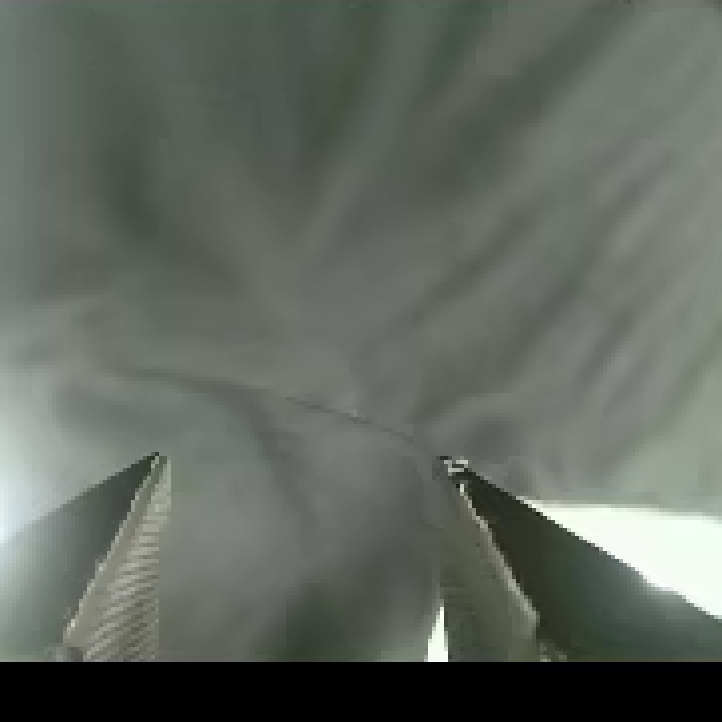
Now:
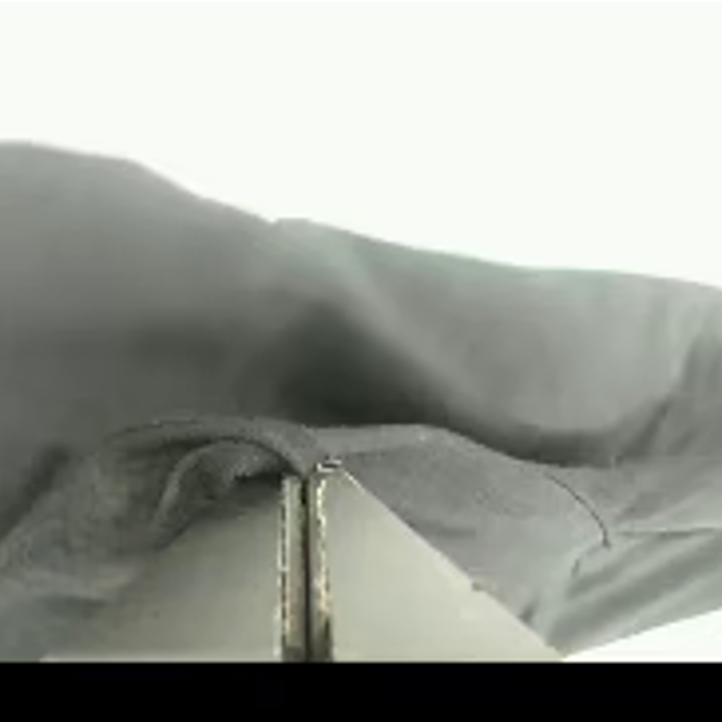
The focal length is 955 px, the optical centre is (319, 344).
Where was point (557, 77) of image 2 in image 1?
out of view
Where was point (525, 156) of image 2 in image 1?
out of view
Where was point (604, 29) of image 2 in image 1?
out of view
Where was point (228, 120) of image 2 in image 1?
out of view
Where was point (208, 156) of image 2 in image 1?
out of view
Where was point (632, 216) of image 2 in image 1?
out of view
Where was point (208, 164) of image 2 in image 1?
out of view
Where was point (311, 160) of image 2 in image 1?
out of view
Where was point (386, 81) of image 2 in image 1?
out of view
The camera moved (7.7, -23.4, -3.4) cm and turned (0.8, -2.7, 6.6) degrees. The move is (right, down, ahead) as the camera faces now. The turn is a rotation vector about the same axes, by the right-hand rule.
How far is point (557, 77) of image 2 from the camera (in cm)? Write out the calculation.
Match in image 1: out of view, so can't triangulate
Depth by eye ≈ 28.0 cm
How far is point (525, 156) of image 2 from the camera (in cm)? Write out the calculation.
Match in image 1: out of view, so can't triangulate
Depth by eye ≈ 28.3 cm
